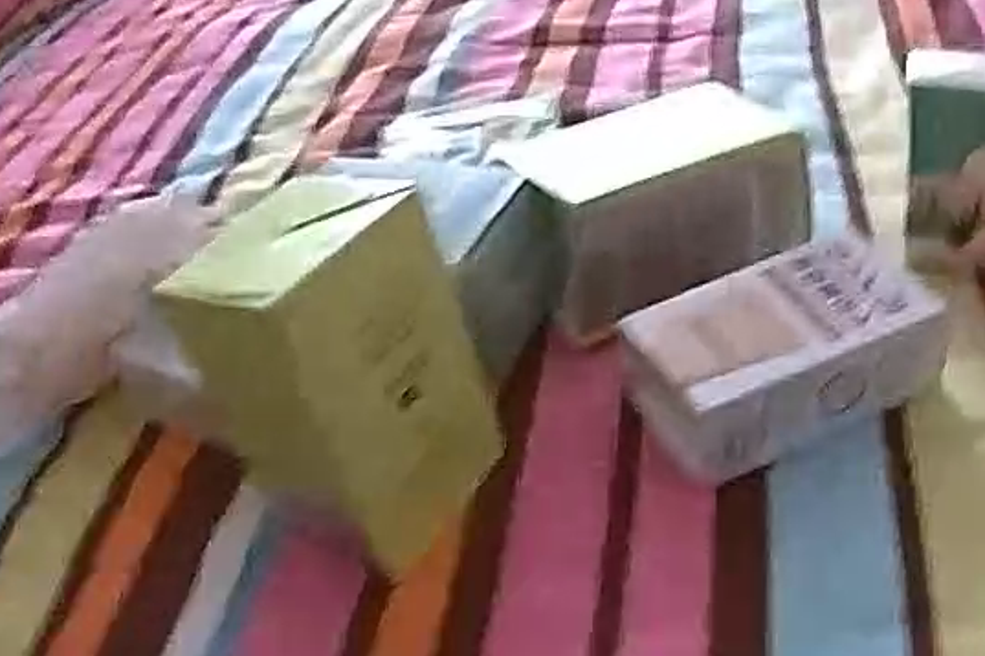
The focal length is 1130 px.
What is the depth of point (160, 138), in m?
0.53
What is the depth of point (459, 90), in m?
0.50
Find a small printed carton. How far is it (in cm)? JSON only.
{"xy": [791, 345], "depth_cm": 28.4}
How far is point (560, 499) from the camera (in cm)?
29.5
